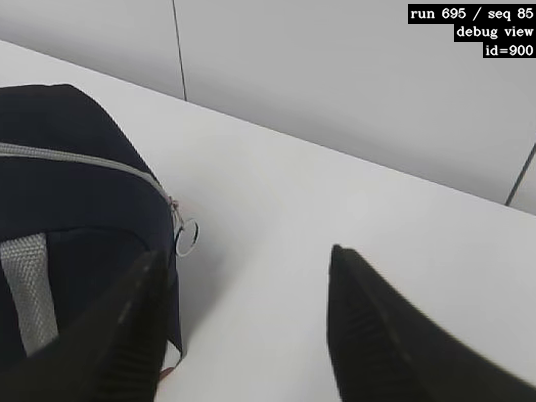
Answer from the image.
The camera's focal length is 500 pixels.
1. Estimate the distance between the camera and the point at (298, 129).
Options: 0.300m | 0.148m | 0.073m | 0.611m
0.611m
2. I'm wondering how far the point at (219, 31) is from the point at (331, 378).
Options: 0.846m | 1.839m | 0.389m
0.389m
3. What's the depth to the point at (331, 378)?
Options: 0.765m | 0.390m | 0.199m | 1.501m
0.390m
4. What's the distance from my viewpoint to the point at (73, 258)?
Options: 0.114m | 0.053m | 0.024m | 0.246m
0.246m
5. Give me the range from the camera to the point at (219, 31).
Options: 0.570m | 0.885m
0.570m
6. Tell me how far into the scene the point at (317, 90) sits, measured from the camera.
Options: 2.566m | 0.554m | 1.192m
0.554m
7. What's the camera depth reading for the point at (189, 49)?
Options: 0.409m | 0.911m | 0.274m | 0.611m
0.611m
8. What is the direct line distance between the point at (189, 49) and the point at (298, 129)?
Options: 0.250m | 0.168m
0.168m
